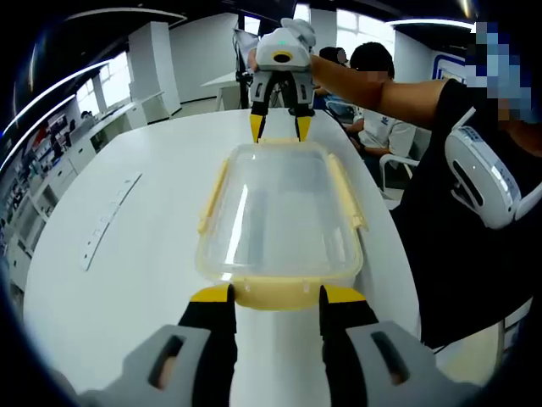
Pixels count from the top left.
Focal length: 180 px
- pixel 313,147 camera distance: 25.5 centimeters
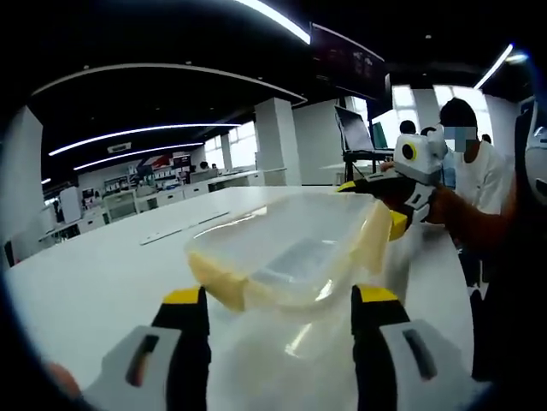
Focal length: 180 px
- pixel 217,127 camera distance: 543.9 centimeters
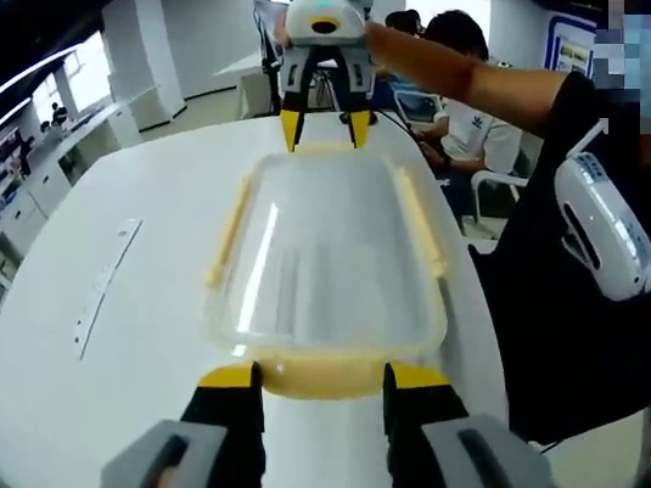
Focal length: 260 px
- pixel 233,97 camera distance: 344.0 centimeters
